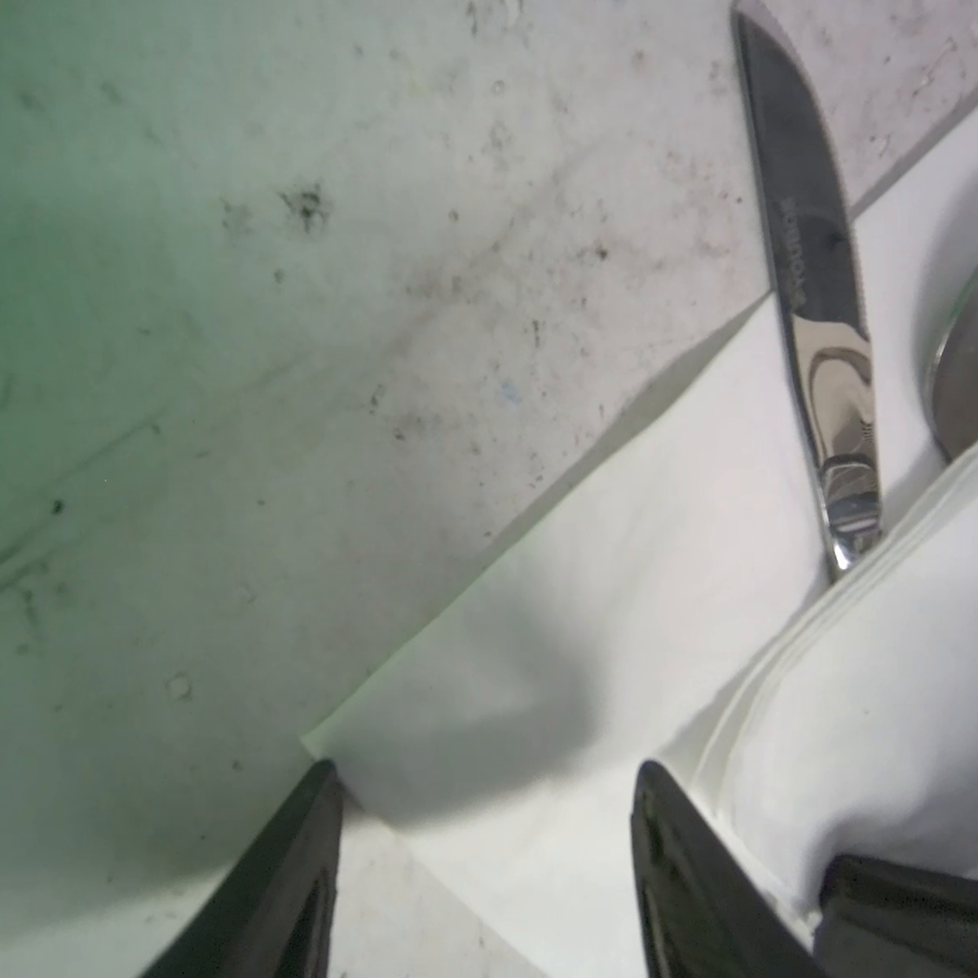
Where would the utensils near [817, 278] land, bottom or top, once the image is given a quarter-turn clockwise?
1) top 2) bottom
2) bottom
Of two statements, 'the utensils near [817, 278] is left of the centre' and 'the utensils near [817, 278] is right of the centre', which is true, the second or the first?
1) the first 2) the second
2) the second
